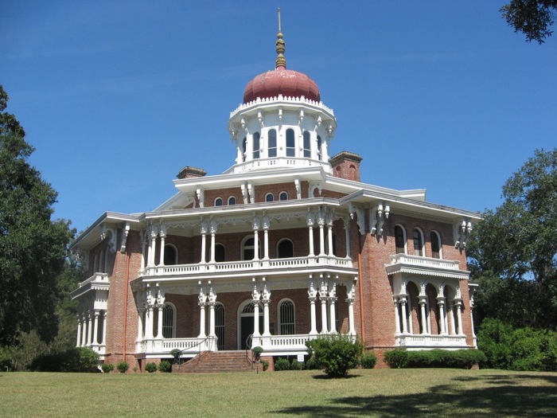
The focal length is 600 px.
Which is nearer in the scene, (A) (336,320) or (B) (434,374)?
(B) (434,374)

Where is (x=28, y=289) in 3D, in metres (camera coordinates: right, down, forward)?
(-14.44, 4.64, 34.34)

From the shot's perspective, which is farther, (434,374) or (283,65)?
(283,65)

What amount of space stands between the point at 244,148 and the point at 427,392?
29.9 m

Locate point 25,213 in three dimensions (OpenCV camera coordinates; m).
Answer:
(-13.60, 0.26, 31.94)

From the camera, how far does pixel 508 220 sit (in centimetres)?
4050

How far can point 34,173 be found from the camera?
3575cm

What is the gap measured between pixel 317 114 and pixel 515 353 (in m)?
21.6

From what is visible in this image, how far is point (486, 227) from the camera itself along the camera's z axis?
43.7 meters

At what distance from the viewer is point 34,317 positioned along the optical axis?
4234cm

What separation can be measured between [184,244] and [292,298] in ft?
28.5

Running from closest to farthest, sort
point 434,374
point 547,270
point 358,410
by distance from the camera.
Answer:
point 358,410 → point 434,374 → point 547,270

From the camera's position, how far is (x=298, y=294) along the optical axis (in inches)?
1406

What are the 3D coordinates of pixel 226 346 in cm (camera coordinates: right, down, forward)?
(-319, 843, 3647)

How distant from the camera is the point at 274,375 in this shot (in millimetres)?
26438

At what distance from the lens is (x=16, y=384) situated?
73.9 feet

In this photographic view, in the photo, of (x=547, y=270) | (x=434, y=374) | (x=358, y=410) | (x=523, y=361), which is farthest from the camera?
(x=547, y=270)

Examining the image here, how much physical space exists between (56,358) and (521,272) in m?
30.8

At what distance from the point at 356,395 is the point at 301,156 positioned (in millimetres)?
26943

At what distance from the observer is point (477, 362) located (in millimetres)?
32969

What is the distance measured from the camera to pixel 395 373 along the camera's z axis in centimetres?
2591

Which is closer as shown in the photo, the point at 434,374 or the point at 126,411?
the point at 126,411

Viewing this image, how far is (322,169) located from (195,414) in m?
24.9
